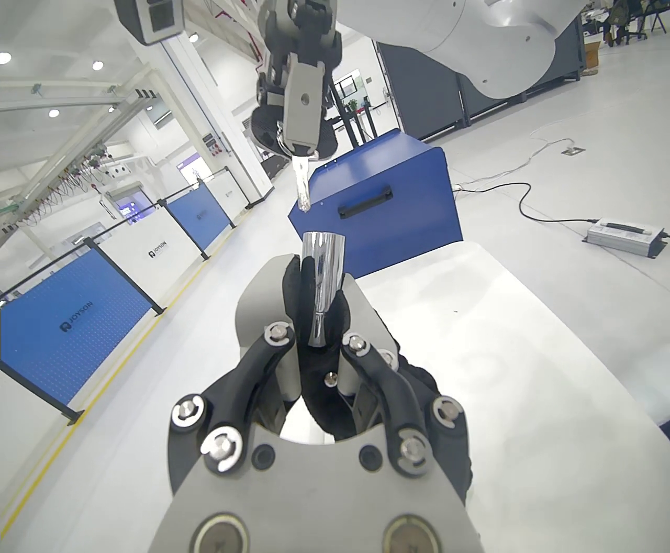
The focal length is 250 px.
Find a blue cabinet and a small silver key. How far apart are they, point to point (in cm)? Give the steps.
Blue cabinet: pixel (381, 209), depth: about 64.4 cm
Small silver key: pixel (302, 185), depth: about 16.6 cm
Gap across the image: about 20.9 cm
Depth gap = 64.4 - 16.6 = 47.8 cm
Straight-line distance = sqrt(gap across the image^2 + depth gap^2) = sqrt(20.9^2 + 47.8^2) = 52.2 cm
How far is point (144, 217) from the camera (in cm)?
349.4
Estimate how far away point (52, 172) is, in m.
4.096
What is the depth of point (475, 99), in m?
3.260
